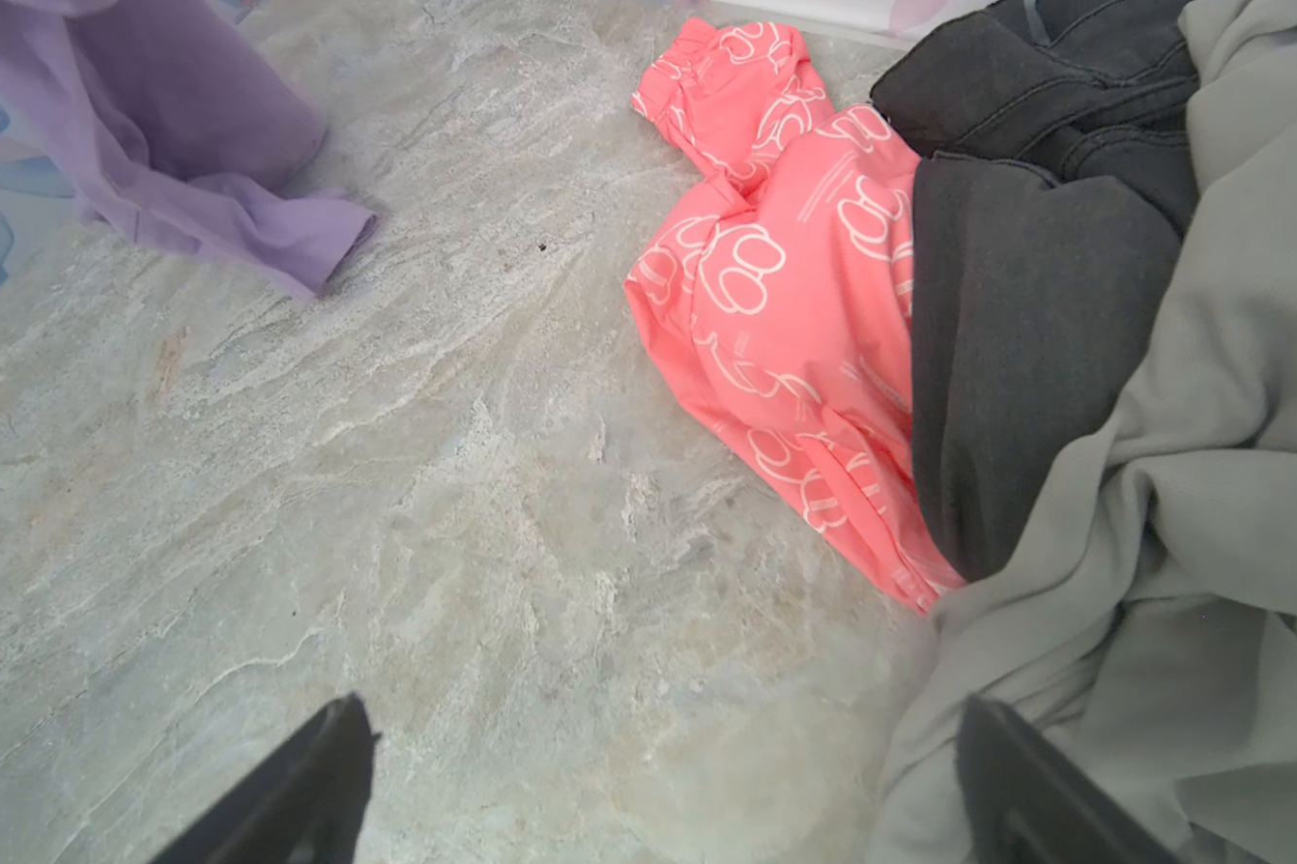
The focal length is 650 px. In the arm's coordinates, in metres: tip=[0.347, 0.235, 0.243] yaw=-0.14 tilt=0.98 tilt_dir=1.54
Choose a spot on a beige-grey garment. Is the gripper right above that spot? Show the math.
Beige-grey garment: at (1264, 623)
Spot straight below the gripper: (741, 742)
Error right in the image ≈ 0.153 m
Error up in the image ≈ 0.026 m
Image right, in the arm's axes = (cos(yaw), sin(yaw)) = (cos(-0.14), sin(-0.14)) = (0.990, -0.140)
Image up, in the arm's axes = (-sin(yaw), cos(yaw)) = (0.140, 0.990)
Move = error right × image right + error up × image up = 0.153 × (0.990, -0.140) + 0.026 × (0.140, 0.990) = (0.155, 0.004) m
Target = tip + move = (0.347, 0.235) + (0.155, 0.004) = (0.502, 0.239) m
Distance to move = √(0.155² + 0.004²) = 0.155 m
Lined up (within 0.02 m)? 0.155 ≥ 0.02, so no
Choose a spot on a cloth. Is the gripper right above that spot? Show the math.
Cloth: at (767, 289)
Spot straight below the gripper: (741, 742)
Error right in the image ≈ 0.027 m
Error up in the image ≈ 0.166 m
Image right, in the arm's axes = (cos(yaw), sin(yaw)) = (cos(-0.14), sin(-0.14)) = (0.990, -0.140)
Image up, in the arm's axes = (-sin(yaw), cos(yaw)) = (0.140, 0.990)
Move = error right × image right + error up × image up = 0.027 × (0.990, -0.140) + 0.166 × (0.140, 0.990) = (0.050, 0.161) m
Target = tip + move = (0.347, 0.235) + (0.050, 0.161) = (0.397, 0.396) m
Distance to move = √(0.050² + 0.161²) = 0.169 m
Lined up (within 0.02 m)? 0.169 ≥ 0.02, so no
